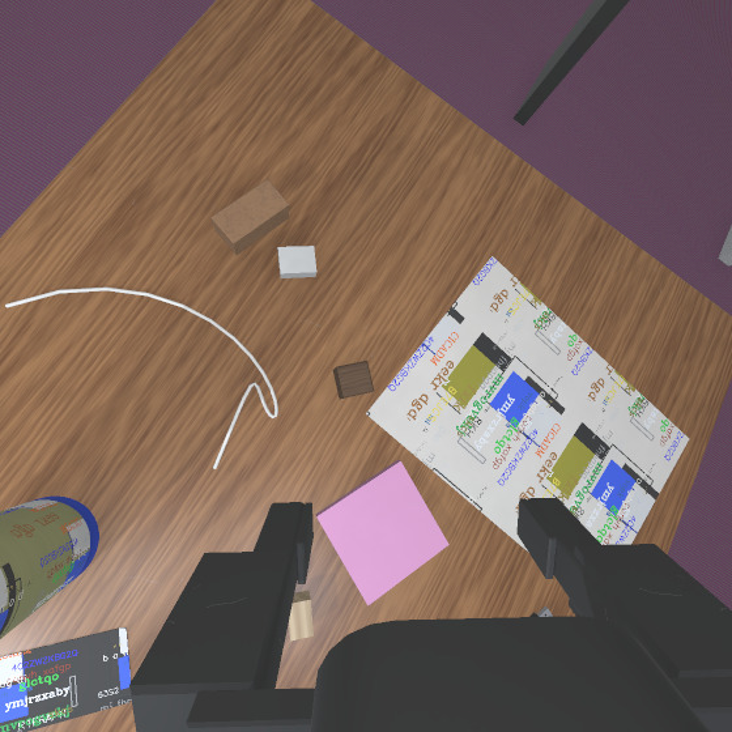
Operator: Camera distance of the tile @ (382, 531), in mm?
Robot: Roughly 347 millimeters.
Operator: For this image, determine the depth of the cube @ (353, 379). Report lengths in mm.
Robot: Roughly 339 millimeters.
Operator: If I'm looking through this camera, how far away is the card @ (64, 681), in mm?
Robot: Roughly 293 millimeters.
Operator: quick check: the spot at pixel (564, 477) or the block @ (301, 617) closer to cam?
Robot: The block @ (301, 617).
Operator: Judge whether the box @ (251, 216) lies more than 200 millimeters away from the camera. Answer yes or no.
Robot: Yes.
